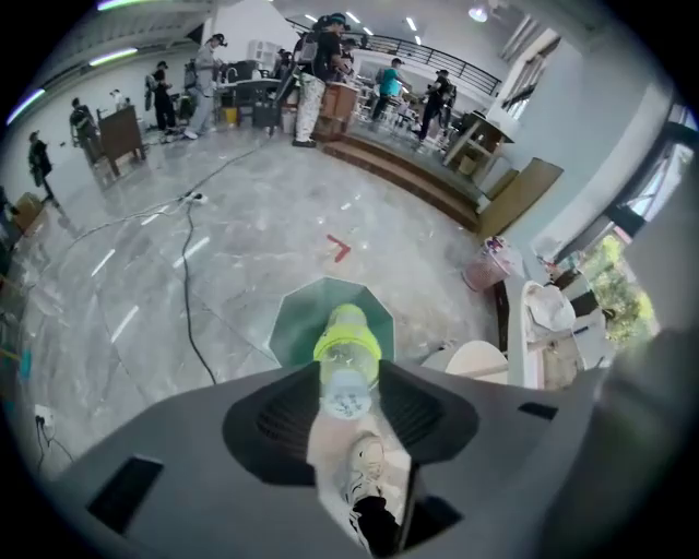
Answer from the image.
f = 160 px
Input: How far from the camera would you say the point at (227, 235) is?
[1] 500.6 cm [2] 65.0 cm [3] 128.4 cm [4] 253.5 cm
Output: [2] 65.0 cm
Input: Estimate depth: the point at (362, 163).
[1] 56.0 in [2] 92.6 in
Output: [1] 56.0 in
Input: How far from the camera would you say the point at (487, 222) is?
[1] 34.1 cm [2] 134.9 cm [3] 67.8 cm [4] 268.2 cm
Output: [2] 134.9 cm
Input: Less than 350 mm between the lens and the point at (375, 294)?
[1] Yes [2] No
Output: [2] No
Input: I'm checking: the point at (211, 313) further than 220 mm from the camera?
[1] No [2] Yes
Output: [2] Yes
